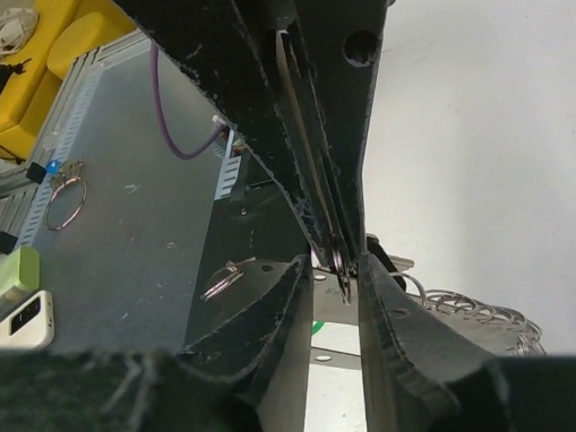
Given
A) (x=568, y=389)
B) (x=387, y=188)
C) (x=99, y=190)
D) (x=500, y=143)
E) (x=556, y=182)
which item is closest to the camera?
(x=568, y=389)

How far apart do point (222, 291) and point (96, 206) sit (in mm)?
293

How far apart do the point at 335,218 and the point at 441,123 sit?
1.131ft

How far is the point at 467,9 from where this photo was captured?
50.3 cm

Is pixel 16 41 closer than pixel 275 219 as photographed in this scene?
No

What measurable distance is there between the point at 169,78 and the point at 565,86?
566 mm

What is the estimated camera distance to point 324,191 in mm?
136

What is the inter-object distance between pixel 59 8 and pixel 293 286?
113.44 inches

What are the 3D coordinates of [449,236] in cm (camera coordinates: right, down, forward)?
(13.3, 1.7, 39.0)

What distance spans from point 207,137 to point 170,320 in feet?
0.79

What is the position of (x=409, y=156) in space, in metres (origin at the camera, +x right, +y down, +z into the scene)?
(0.115, -0.056, 0.452)

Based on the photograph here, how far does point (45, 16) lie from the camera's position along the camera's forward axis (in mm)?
2579

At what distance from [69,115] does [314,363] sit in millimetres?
695

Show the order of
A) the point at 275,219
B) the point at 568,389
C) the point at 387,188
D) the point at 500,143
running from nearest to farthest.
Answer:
the point at 568,389 < the point at 500,143 < the point at 387,188 < the point at 275,219

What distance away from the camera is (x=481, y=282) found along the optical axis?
14.09 inches

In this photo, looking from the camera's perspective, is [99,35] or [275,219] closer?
[275,219]

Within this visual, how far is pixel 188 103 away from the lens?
70.2 centimetres

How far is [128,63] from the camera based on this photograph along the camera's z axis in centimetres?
86.7

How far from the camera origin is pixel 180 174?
2.062 ft

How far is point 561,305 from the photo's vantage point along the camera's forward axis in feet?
1.05

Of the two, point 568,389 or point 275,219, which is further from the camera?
point 275,219

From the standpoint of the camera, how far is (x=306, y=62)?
104 millimetres

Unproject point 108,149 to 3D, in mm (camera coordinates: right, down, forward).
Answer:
(-266, -99, 758)
